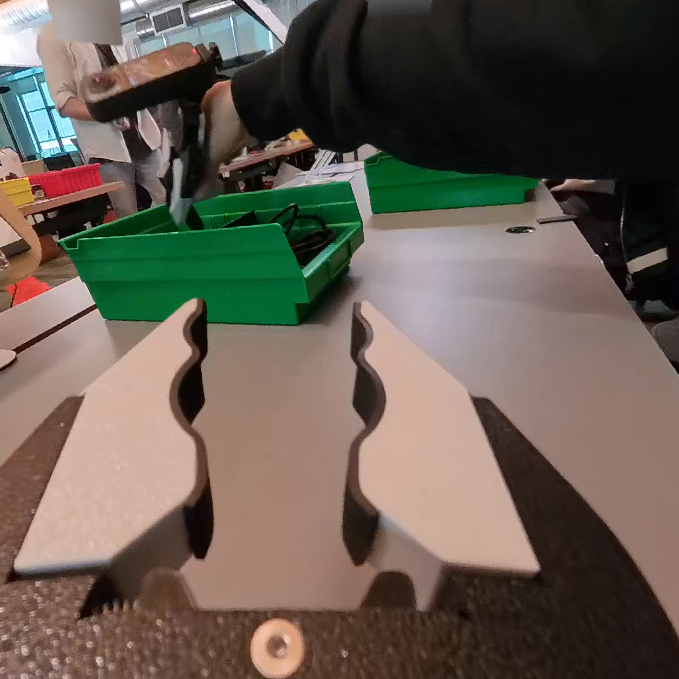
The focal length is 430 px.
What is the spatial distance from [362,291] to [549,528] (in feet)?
1.397

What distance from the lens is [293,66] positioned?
0.375 m

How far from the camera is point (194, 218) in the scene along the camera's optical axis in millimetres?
544

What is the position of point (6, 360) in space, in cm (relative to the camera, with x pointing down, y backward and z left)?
(2.2, -41.4, 35.5)

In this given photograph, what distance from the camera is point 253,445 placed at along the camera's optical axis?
26.9cm

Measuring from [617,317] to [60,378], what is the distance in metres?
0.479

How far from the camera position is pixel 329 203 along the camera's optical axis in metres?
0.557

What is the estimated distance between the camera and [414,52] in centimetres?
34.4

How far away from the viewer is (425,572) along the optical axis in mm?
66

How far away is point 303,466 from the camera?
0.250 m

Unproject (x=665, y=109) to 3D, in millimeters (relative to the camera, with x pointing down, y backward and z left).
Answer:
(-145, -311, -201)

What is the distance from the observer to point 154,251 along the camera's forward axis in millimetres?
418

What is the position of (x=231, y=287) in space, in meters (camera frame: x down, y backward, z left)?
(-0.051, -0.420, 0.111)

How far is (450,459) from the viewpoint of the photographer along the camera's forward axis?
82 mm
